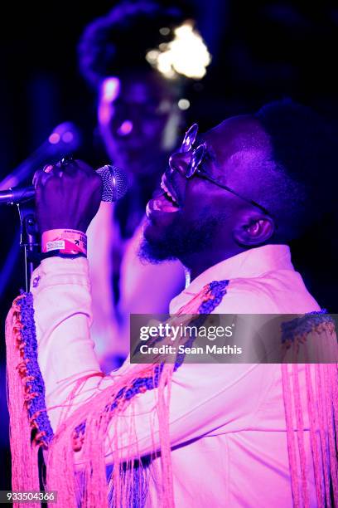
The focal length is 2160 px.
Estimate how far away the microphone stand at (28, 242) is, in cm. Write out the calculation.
Endpoints: (21, 203), (28, 291)
Actual size: about 12.2 cm
Apparent size = sqrt((28 - 21)^2 + (291 - 203)^2) = 88 px
Distance from the camera = focal length * actual size / apparent size = 2160 * 12.2 / 88 = 299.5 cm
